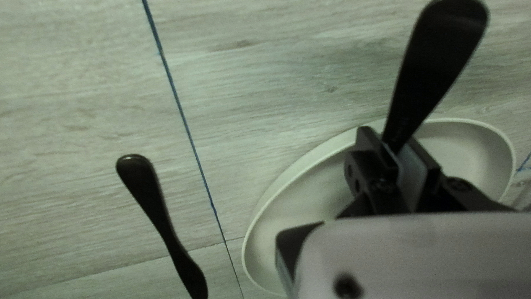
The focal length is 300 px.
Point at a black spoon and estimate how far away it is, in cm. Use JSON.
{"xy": [448, 30], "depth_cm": 10.0}
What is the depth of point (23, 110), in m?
0.156
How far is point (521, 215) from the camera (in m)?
0.084
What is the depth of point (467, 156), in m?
0.264
